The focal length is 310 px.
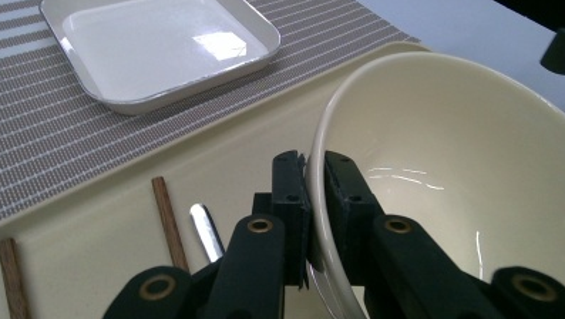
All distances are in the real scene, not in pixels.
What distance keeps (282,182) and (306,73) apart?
0.630 feet

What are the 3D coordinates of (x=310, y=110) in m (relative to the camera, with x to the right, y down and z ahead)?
(0.021, -0.037, 0.230)

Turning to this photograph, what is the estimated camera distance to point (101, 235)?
0.16 metres

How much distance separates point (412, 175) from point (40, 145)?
214 mm

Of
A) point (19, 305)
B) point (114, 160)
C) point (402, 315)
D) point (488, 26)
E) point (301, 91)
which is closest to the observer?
point (402, 315)

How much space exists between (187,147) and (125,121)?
0.05m

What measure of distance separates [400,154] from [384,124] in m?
0.03

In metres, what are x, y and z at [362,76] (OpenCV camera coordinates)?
(0.026, -0.027, 0.100)

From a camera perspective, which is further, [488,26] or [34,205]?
[488,26]

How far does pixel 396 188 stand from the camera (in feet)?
0.52

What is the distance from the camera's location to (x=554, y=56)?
177 millimetres

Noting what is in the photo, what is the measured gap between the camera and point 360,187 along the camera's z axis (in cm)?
7.9

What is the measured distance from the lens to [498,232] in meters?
0.13

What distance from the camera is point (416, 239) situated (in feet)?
0.21

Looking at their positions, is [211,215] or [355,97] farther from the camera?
[211,215]

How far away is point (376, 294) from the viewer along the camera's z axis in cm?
6.9

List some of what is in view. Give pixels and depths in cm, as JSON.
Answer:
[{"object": "bowl", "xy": [461, 165], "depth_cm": 14.0}]

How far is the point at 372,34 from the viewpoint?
12.10 inches
